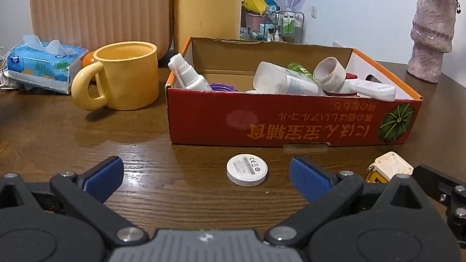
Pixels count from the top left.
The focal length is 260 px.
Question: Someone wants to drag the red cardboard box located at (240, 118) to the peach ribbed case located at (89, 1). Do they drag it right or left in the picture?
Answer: left

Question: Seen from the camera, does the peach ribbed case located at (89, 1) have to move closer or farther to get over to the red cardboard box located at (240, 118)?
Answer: closer

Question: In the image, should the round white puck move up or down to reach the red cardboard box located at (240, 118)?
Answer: up

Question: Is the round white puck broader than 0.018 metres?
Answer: Yes.

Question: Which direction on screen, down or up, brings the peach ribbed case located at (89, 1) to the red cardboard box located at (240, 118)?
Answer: down

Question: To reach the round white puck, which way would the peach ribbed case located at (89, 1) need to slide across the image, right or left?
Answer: right

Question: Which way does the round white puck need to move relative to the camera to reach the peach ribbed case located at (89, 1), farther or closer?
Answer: farther

